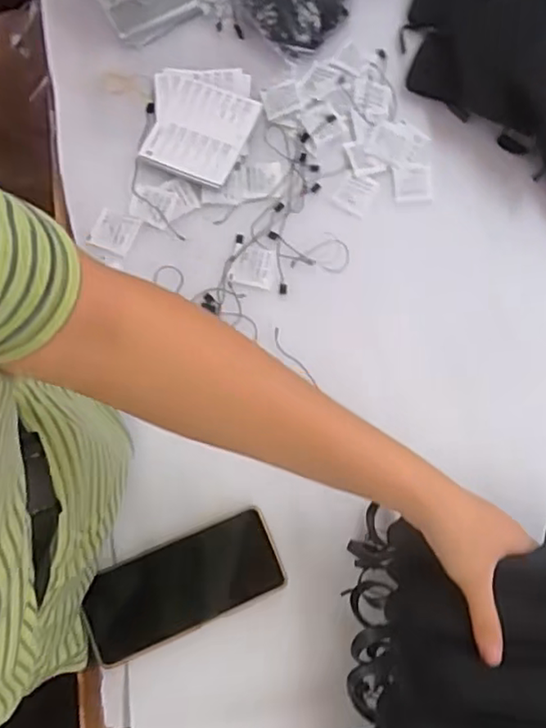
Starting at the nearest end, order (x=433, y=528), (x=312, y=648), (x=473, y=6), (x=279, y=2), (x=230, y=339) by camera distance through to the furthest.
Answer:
(x=230, y=339) < (x=433, y=528) < (x=312, y=648) < (x=473, y=6) < (x=279, y=2)

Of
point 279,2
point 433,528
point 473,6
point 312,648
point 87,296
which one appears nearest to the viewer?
point 87,296

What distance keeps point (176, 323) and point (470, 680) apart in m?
0.300

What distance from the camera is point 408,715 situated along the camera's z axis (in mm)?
393

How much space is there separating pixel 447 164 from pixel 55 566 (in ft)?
1.661

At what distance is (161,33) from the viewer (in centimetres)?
69.9

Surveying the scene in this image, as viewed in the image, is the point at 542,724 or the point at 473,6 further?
the point at 473,6

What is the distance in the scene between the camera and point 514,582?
1.315 ft

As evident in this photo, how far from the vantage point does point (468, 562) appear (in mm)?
385

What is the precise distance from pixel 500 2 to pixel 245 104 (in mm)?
264

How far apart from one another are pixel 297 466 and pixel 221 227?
32.7cm

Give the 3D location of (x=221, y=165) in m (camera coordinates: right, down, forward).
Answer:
(-0.042, -0.193, 0.640)

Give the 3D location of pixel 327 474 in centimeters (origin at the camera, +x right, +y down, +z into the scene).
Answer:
(3.8, 7.1, 38.1)

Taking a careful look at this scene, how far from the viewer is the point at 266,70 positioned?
2.200 ft

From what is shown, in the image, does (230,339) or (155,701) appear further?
(155,701)

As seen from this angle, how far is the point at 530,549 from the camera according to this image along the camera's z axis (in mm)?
415

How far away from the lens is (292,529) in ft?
1.763

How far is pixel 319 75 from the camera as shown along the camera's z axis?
0.667 m

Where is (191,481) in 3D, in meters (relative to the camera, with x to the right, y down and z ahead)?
(-0.065, 0.107, 0.555)

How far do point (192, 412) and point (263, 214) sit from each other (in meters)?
0.329

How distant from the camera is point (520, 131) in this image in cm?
59.8

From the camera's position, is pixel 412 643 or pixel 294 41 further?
pixel 294 41

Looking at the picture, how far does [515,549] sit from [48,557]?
0.321 m
